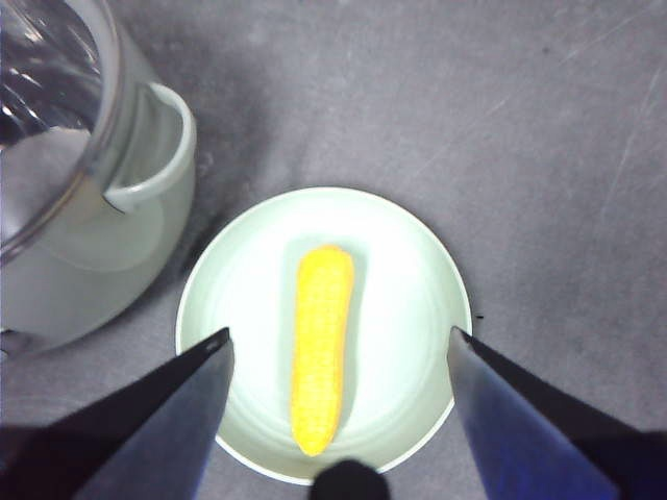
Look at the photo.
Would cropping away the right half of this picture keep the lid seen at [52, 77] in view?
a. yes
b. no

a.

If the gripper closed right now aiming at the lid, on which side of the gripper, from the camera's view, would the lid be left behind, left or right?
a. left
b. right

a.

